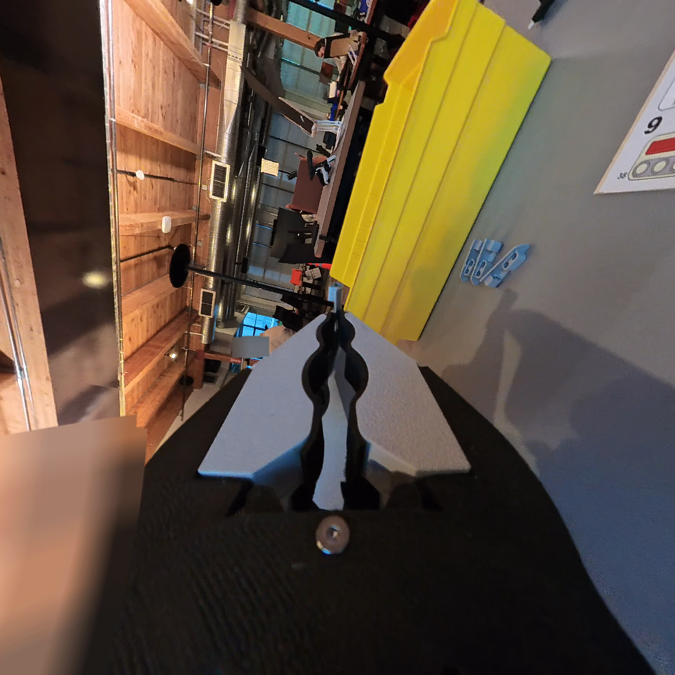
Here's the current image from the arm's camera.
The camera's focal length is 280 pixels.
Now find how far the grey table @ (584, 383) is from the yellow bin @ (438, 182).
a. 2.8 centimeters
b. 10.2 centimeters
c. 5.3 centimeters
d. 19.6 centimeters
d. 19.6 centimeters
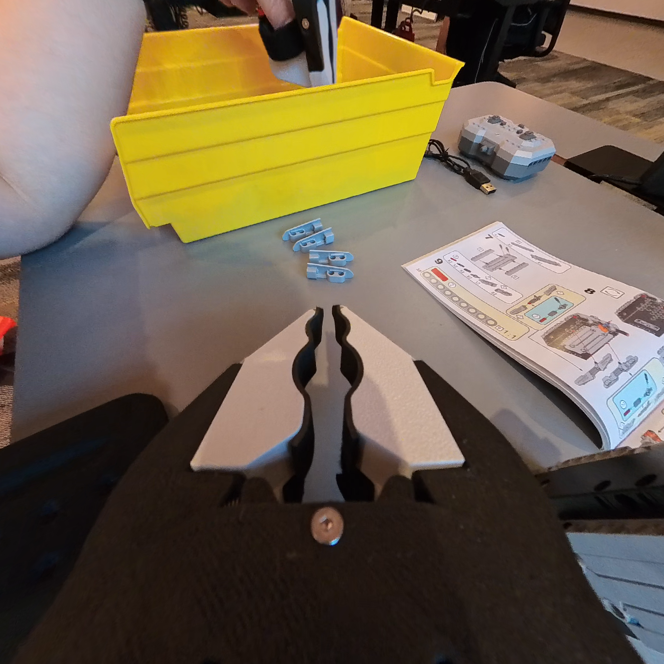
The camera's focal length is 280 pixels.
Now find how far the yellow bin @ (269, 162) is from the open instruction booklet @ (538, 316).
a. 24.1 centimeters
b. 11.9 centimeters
a. 24.1 centimeters
